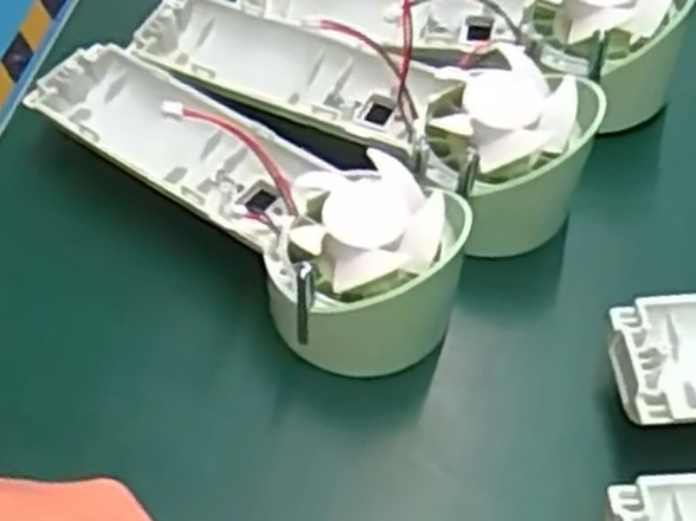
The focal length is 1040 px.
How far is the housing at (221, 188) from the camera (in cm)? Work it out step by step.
Endpoints: (37, 81), (449, 324)
Real size ~ 17.0 cm
Size in the image = sqrt((449 - 37)**2 + (324 - 81)**2) = 478 px
Depth = focal length * real size / size in the image = 1040 * 17.0 / 478 = 37.0 cm
